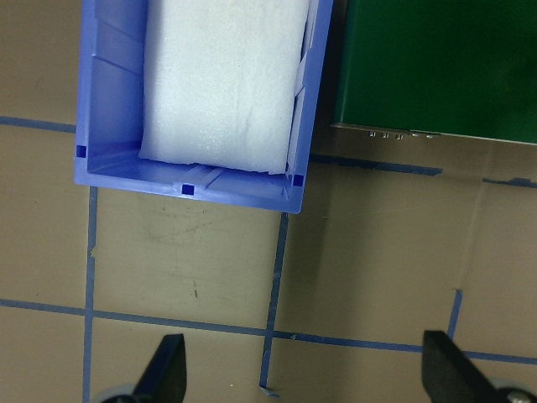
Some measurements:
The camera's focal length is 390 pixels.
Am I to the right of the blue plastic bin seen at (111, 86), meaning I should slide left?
yep
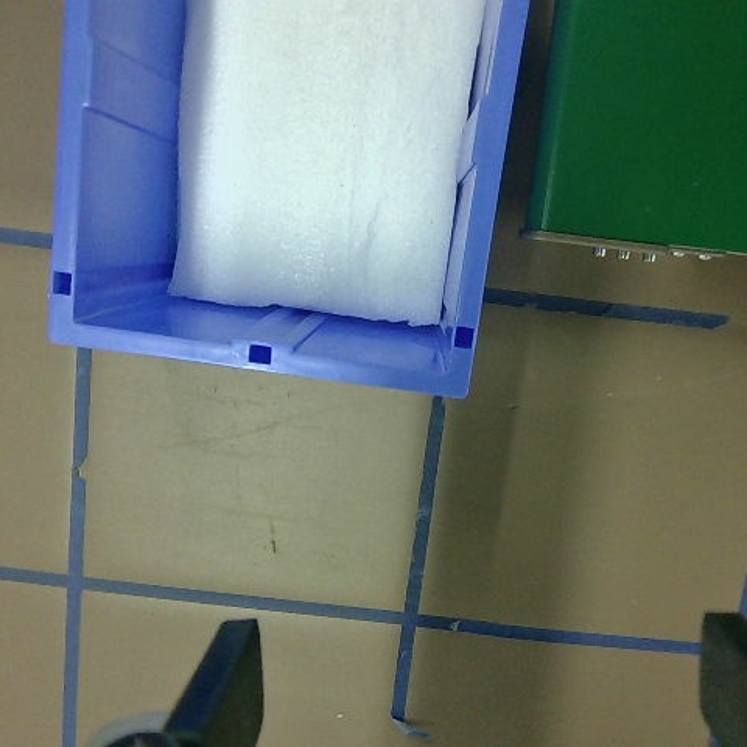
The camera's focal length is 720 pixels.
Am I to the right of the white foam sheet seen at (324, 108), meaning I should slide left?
yep
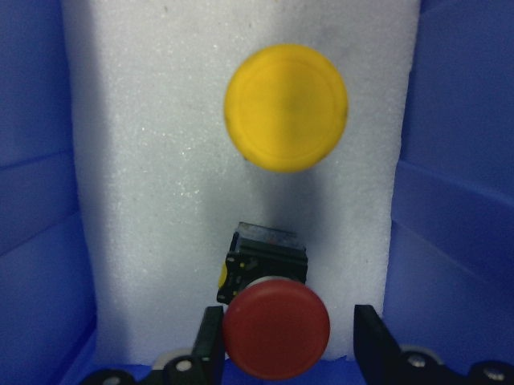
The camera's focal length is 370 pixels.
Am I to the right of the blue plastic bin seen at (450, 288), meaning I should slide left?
nope
